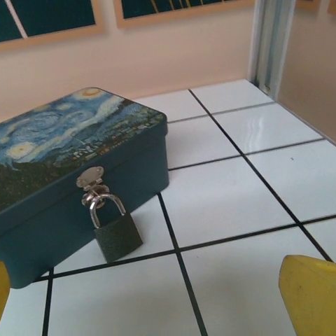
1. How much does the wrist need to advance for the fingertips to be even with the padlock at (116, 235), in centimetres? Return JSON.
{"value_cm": 10}
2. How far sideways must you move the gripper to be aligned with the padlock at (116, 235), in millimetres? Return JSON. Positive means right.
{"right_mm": -17}
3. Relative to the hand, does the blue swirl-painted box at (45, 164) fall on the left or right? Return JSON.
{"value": "left"}
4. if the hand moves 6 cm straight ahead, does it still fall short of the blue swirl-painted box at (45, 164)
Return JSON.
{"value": true}
